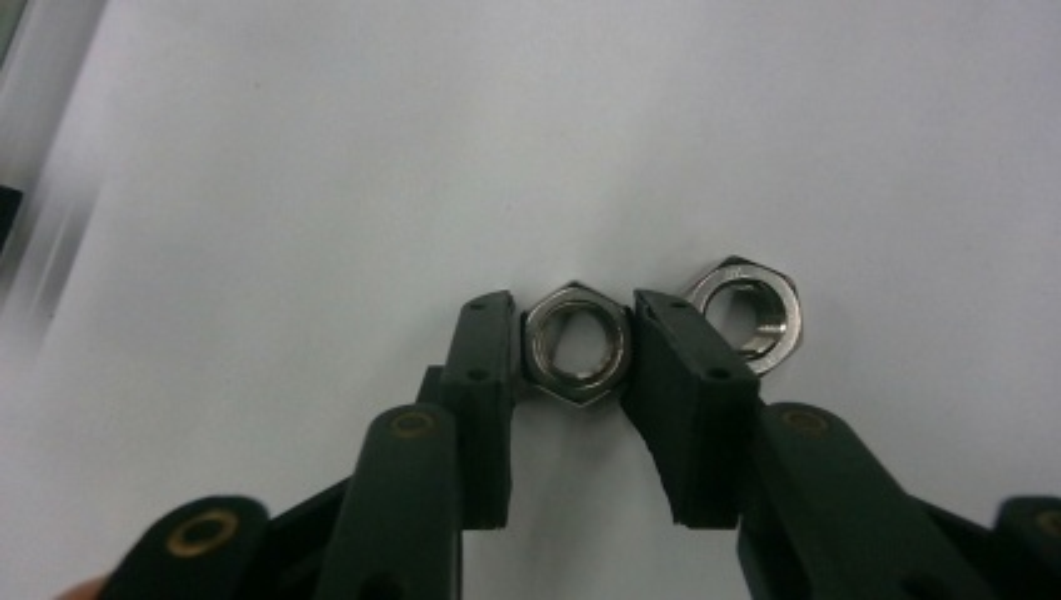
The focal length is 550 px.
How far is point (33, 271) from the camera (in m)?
0.116
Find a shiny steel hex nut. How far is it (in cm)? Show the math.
Pixel: (741, 276)
Edge pixels: (718, 267), (795, 350)
Size in the image = sqrt((795 - 718)^2 + (350 - 267)^2) = 113 px
True size: about 2.1 cm
Depth = focal length * true size / size in the image = 550 * 2.1 / 113 = 10.2 cm
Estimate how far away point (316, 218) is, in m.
0.114
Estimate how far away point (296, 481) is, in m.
0.113
